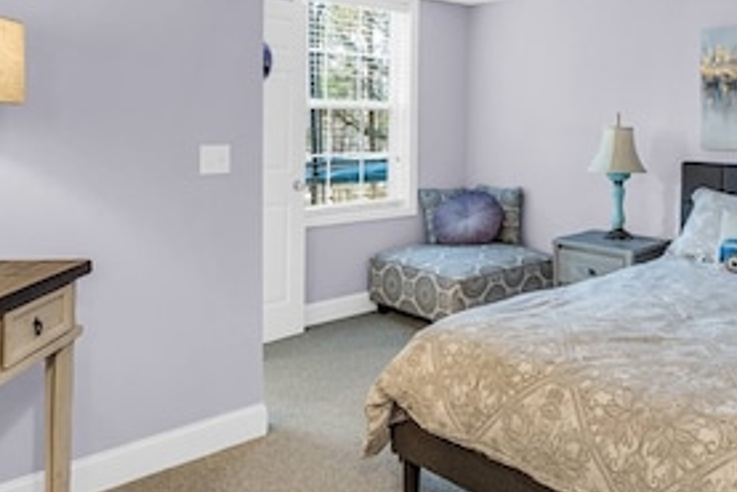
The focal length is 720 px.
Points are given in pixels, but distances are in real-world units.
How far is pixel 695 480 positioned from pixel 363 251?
382cm

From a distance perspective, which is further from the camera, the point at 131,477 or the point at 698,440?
the point at 131,477

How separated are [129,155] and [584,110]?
3031 millimetres

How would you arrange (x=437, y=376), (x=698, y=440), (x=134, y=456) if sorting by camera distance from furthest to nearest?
(x=134, y=456) > (x=437, y=376) > (x=698, y=440)

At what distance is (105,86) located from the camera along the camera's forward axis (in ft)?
9.88

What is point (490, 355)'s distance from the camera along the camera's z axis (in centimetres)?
250

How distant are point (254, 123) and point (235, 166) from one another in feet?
0.68

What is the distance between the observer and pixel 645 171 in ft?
14.3

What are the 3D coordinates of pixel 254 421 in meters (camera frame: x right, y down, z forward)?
(-0.46, 0.75, 3.59)

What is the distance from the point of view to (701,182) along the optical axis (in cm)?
402

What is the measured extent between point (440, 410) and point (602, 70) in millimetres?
3012

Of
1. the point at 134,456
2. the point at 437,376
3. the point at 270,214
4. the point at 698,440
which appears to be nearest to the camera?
the point at 698,440

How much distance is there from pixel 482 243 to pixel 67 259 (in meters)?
3.10

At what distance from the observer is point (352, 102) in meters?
5.42

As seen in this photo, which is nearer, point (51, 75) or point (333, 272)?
point (51, 75)

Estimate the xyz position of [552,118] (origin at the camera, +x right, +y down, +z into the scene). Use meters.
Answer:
(1.36, -0.94, 5.08)

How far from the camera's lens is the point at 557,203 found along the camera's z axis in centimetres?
514

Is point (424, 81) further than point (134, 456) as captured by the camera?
Yes

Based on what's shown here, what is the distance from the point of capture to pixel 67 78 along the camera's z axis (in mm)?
2938

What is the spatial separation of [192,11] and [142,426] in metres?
1.71

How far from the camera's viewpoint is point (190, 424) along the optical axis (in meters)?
3.44

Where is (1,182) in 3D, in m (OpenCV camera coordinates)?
(-1.26, -0.26, 2.89)

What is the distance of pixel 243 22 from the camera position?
3273 mm
